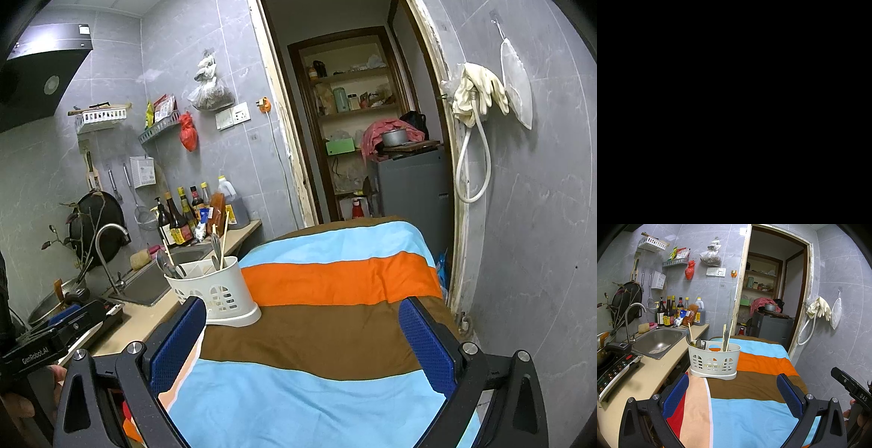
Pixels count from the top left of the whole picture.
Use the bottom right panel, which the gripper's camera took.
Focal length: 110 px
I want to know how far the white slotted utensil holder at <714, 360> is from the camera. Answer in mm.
347 millimeters

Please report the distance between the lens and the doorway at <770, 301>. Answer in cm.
176.5 centimeters

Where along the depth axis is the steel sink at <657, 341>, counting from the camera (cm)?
72.9 centimeters

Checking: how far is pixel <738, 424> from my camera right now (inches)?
8.7 inches

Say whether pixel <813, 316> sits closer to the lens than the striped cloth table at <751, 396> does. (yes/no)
No

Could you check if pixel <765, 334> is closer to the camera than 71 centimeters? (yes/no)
No

